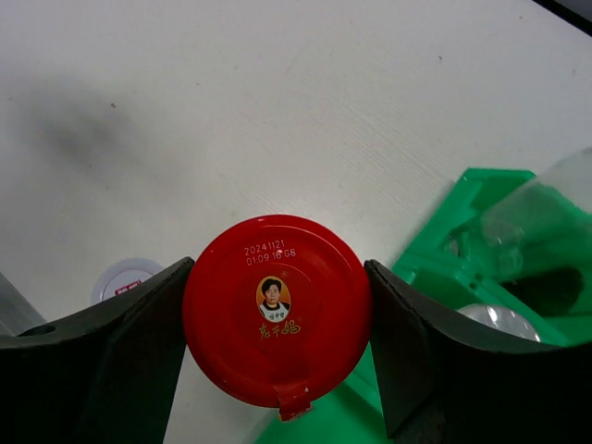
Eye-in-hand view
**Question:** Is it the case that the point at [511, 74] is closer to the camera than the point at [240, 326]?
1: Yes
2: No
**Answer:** 2

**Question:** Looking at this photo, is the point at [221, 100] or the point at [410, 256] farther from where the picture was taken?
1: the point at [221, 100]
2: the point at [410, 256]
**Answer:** 1

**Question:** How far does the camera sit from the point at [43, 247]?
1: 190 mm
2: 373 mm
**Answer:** 2

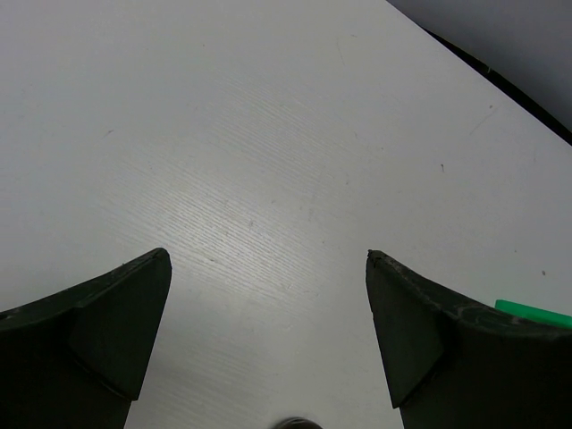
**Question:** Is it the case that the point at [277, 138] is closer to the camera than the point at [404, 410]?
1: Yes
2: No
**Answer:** 2

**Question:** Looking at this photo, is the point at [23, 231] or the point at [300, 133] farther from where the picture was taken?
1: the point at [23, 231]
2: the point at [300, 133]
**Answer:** 2

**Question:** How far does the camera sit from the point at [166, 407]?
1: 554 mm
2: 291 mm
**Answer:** 2

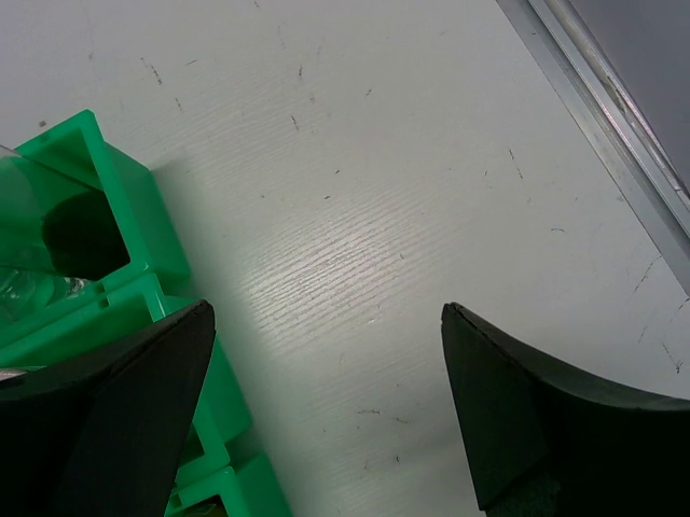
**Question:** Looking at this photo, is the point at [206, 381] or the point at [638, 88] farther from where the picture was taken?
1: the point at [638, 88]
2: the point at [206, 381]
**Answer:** 1

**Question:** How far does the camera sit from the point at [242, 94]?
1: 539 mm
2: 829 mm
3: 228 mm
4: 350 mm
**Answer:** 4

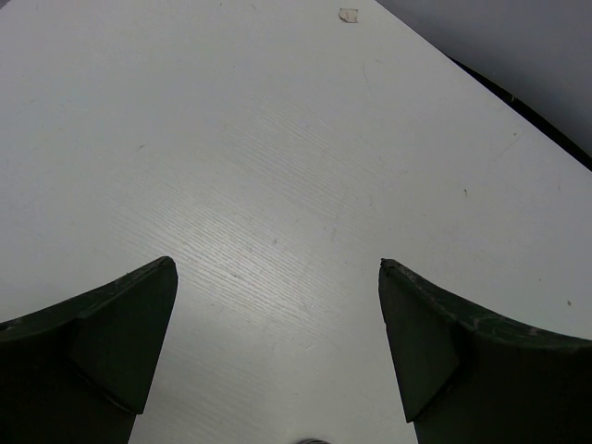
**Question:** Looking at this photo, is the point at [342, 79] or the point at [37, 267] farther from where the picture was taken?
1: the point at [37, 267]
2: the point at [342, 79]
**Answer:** 2

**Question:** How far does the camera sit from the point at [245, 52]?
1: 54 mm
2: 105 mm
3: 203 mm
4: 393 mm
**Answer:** 4

